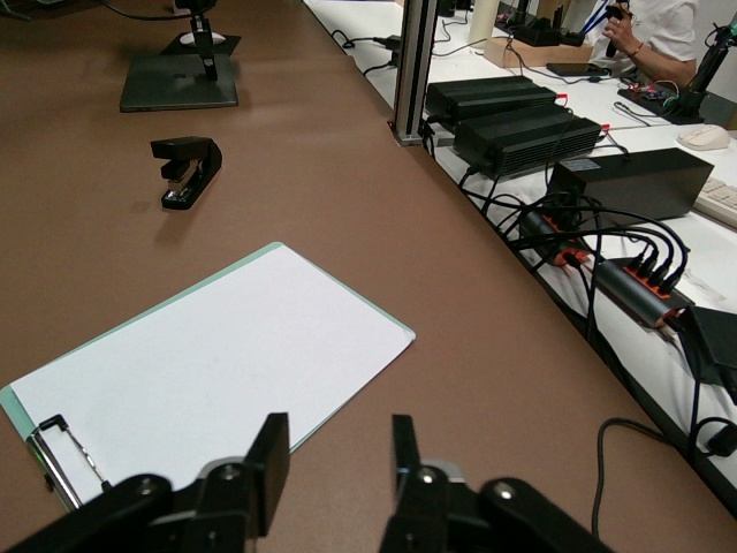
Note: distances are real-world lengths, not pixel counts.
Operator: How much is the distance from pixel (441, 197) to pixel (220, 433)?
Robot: about 44.9cm
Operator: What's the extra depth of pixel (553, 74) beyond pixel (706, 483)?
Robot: about 82.3cm
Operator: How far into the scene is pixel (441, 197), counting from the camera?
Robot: about 66.1cm
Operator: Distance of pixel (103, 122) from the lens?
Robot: about 77.2cm
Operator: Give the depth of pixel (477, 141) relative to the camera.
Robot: about 72.8cm
